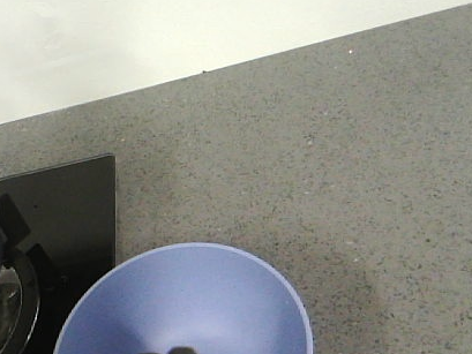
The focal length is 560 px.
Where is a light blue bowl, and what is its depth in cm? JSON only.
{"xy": [210, 298], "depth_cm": 39.6}
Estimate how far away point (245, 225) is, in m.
0.459
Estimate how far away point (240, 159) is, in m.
0.511
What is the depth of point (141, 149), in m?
0.552
